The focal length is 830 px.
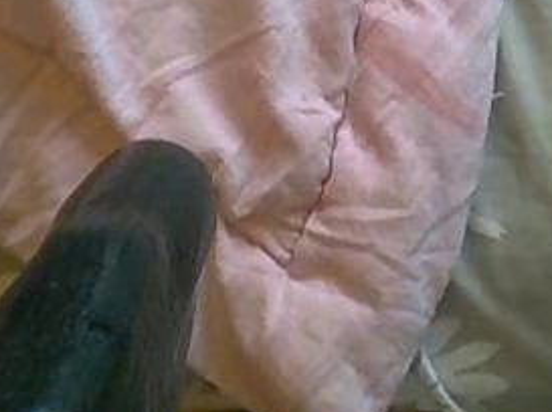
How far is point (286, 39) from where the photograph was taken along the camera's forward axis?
233 mm

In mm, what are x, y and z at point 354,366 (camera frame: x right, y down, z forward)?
(22, 45, 231)

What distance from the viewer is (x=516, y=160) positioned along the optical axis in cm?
25.0

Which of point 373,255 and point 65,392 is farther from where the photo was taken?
point 373,255

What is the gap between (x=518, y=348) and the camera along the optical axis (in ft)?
0.86

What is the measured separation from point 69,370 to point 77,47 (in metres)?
0.18

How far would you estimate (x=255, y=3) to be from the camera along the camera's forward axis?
0.23m

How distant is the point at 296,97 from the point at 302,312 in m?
0.06

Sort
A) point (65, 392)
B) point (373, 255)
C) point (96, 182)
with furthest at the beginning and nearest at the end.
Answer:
point (373, 255)
point (96, 182)
point (65, 392)

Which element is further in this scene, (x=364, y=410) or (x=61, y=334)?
(x=364, y=410)

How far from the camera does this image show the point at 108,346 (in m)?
0.07

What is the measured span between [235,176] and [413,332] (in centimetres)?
6.8

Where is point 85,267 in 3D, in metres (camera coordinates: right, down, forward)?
(-0.016, 0.005, 0.070)

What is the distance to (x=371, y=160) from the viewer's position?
231 millimetres

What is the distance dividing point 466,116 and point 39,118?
0.12m

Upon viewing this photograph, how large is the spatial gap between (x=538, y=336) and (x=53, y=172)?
0.522 feet

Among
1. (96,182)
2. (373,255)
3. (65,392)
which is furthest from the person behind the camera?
(373,255)

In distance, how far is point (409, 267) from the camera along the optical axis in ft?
0.76

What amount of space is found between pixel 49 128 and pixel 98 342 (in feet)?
0.62

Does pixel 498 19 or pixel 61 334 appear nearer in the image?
pixel 61 334

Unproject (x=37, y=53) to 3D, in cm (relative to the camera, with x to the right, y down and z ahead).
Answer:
(-6.8, -4.4, 23.7)

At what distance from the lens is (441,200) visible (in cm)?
23.2

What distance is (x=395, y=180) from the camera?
0.757 feet
